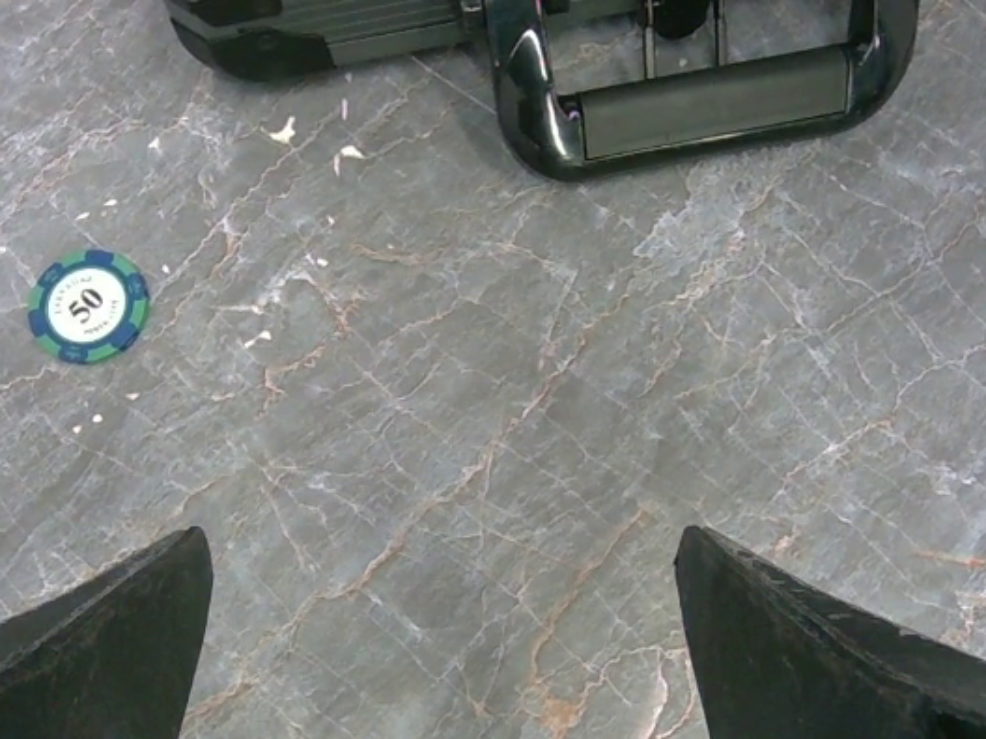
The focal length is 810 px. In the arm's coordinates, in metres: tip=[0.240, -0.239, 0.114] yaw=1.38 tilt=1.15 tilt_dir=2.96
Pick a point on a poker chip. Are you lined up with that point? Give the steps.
Poker chip: at (92, 290)
Spot straight below the gripper: (453, 598)
Gap right in the picture ≈ -0.119 m
Gap up in the picture ≈ 0.101 m
Picture right, in the arm's axes = (cos(yaw), sin(yaw)) = (cos(1.38), sin(1.38)) = (0.190, 0.982)
Picture up, in the arm's axes = (-sin(yaw), cos(yaw)) = (-0.982, 0.190)
Move = gap right × picture right + gap up × picture up = -0.119 × (0.190, 0.982) + 0.101 × (-0.982, 0.190) = (-0.122, -0.098) m
Target = tip + move = (0.240, -0.239) + (-0.122, -0.098) = (0.118, -0.337) m
Length of the move = √((-0.122)² + (-0.098)²) = 0.156 m
Lined up (within 0.02 m)? 0.156 ≥ 0.02, so no
